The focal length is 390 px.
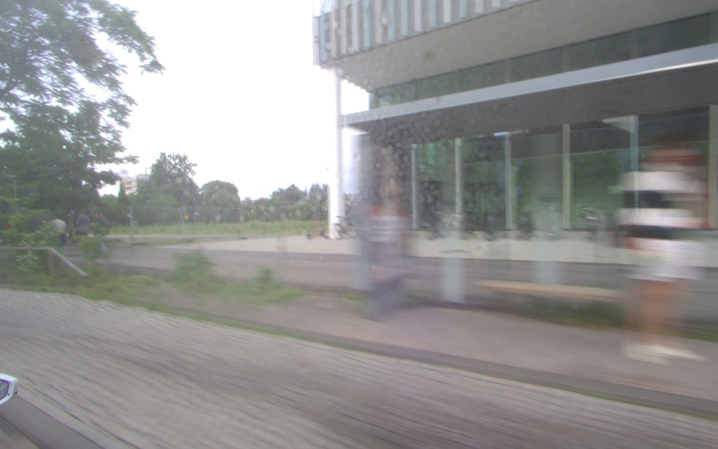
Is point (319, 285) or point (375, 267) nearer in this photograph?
point (375, 267)

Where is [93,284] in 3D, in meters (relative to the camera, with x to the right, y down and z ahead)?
(-5.74, 1.26, 8.36)

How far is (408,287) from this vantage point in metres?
6.88

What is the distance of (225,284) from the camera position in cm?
749

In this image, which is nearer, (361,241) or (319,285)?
(361,241)

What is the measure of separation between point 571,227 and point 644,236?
15.1 m

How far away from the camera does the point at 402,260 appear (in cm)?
552

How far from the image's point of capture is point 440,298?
6006 mm

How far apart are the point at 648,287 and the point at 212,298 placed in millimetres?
6147

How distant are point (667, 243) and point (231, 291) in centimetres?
633

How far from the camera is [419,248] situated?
42.9 feet

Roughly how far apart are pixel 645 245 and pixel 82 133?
116ft

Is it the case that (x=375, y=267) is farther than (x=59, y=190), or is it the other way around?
(x=59, y=190)

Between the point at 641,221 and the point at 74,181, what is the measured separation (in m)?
36.2

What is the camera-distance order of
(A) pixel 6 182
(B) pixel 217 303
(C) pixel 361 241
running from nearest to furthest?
(C) pixel 361 241 < (B) pixel 217 303 < (A) pixel 6 182

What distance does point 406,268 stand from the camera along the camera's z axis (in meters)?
5.70

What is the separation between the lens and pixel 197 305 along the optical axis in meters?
6.35

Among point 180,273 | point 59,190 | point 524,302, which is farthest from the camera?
point 59,190

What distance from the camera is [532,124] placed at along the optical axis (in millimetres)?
4690

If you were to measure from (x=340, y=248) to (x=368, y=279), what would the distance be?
369 inches

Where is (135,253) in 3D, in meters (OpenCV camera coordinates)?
(-8.88, 1.09, 15.36)

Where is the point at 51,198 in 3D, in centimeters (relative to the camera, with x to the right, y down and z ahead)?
(-2426, -195, 3060)

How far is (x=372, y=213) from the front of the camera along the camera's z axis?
4.90m
